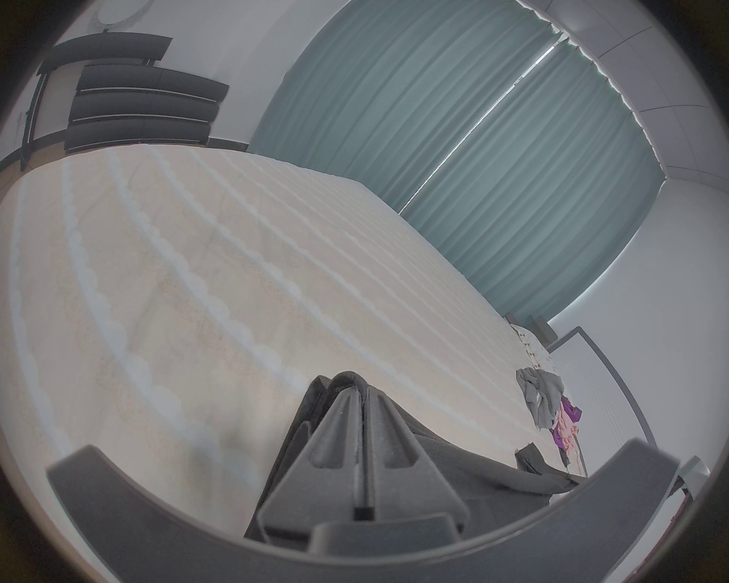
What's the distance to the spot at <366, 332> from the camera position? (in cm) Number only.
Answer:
24.6
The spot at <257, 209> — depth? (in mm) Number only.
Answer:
274
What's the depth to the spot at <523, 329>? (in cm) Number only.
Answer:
120.6
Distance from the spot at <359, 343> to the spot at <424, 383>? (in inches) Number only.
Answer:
4.3
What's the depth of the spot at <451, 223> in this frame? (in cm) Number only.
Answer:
140.9
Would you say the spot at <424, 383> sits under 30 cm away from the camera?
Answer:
Yes
